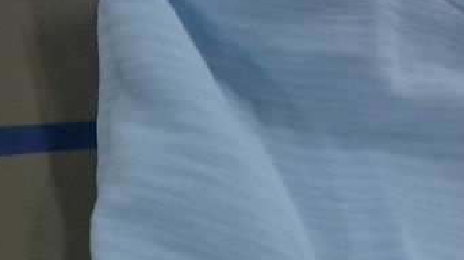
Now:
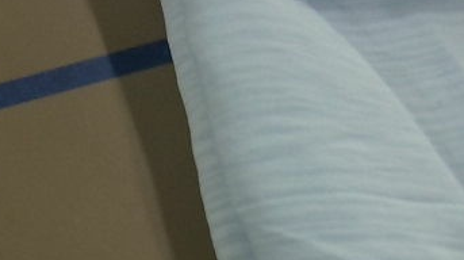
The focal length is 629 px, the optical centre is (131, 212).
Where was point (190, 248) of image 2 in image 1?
out of view
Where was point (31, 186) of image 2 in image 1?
out of view
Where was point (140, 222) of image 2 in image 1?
out of view
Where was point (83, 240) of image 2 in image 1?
out of view
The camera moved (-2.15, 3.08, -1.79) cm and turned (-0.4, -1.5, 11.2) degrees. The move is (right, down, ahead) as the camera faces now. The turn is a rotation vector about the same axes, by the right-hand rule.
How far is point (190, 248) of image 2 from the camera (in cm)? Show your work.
Same point in image 1: out of view, so can't triangulate
Depth by eye ≈ 18.6 cm
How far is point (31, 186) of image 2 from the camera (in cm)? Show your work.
Same point in image 1: out of view, so can't triangulate
Depth by eye ≈ 19.4 cm
